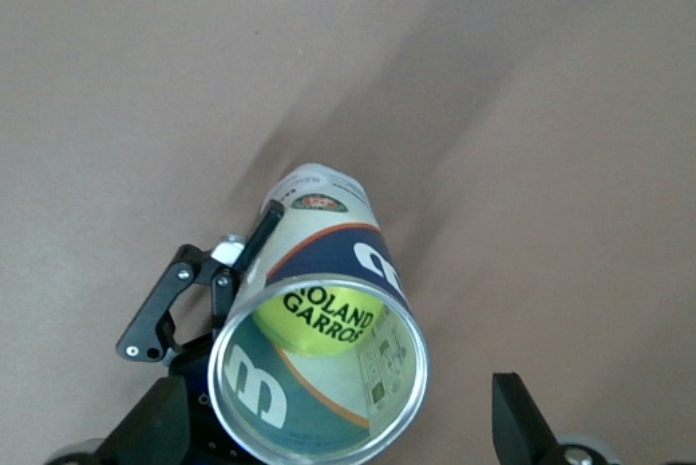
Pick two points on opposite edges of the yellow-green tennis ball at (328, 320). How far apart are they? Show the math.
Real span ≈ 5.5 cm
Edges: (254, 320), (375, 320)
Span in the image = 375 - 254 = 121 px
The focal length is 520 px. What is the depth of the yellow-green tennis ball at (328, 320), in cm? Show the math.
Depth = focal length · real span / span in the image = 520 · 5.5 / 121 = 23.6 cm
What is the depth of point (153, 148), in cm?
34.4
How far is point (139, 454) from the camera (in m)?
0.118
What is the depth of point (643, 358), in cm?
46.5
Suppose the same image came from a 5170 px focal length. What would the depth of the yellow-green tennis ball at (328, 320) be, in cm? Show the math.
Depth = focal length · real span / span in the image = 5170 · 5.5 / 121 = 235.0 cm
